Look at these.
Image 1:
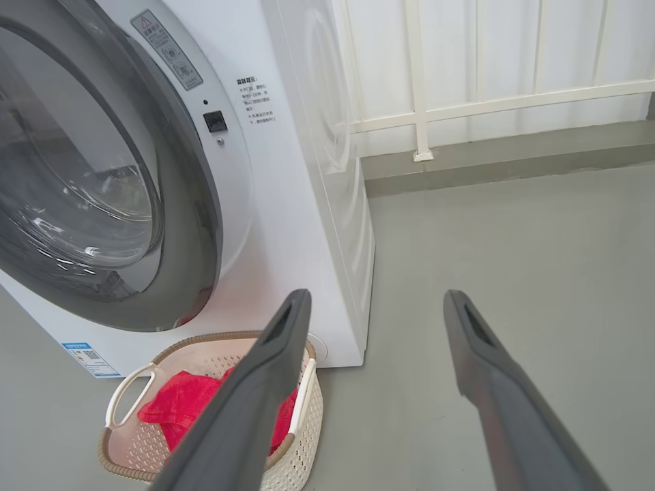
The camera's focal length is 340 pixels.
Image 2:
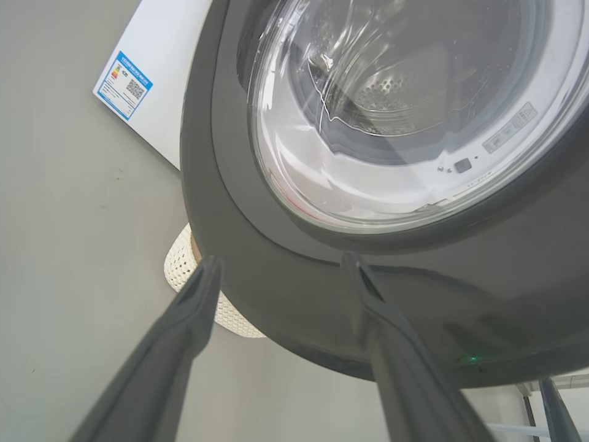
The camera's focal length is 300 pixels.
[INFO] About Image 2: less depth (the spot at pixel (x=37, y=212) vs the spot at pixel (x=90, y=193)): the spot at pixel (x=37, y=212)
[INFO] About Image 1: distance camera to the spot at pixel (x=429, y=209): 978 mm
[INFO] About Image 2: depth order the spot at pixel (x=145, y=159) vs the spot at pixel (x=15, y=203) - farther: the spot at pixel (x=145, y=159)
